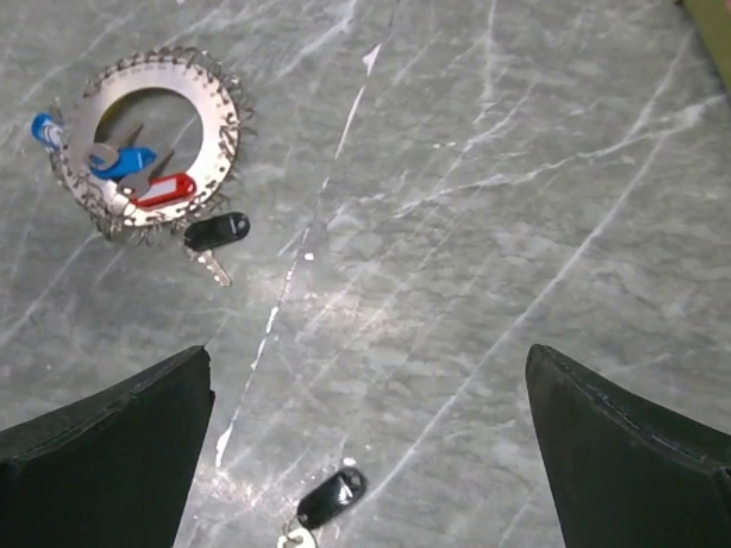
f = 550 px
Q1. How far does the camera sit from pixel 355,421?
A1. 36.0 centimetres

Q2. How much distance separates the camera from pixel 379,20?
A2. 43.3 centimetres

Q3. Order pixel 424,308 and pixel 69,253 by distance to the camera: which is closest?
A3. pixel 424,308

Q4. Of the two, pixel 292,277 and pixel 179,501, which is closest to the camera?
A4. pixel 179,501

